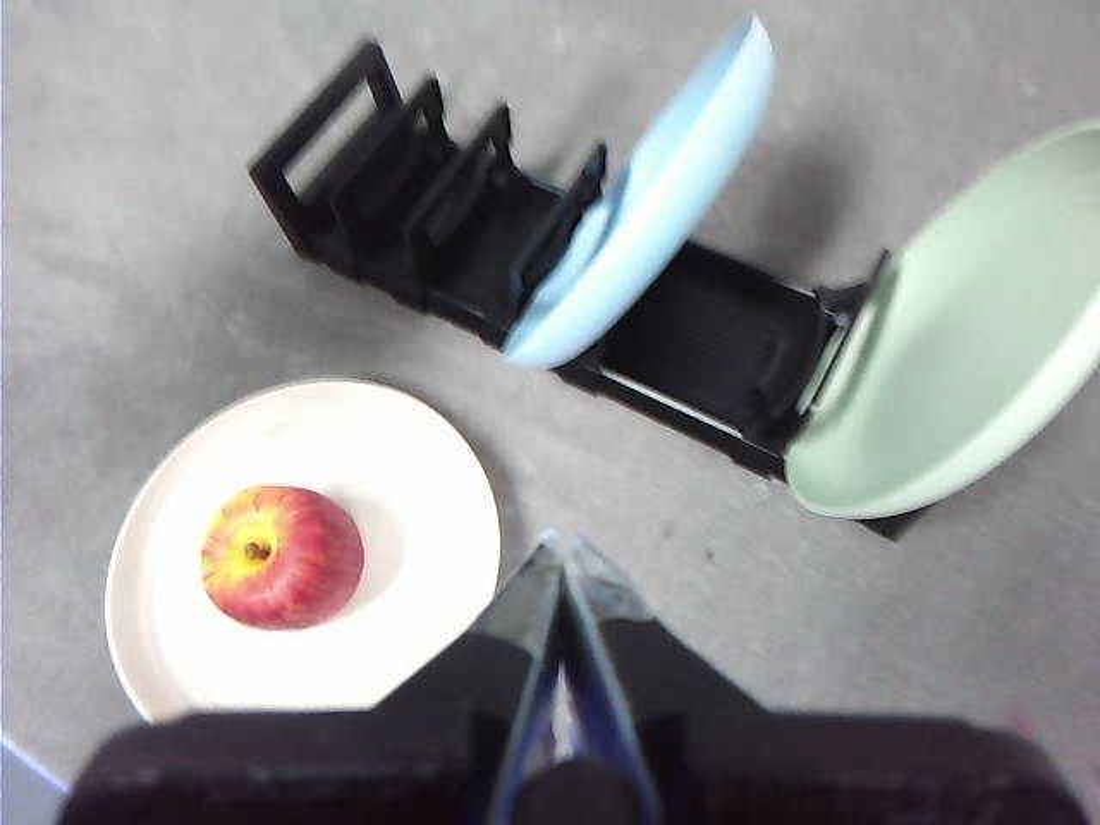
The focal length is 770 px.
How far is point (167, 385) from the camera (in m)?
0.469
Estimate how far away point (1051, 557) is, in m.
0.393
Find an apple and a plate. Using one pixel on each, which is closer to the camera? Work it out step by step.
Apple: pixel (284, 545), depth ≈ 35.2 cm
Plate: pixel (356, 442), depth ≈ 44.4 cm
Depths: 35.2 < 44.4
Closer to the camera: apple
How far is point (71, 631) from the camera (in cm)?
40.8
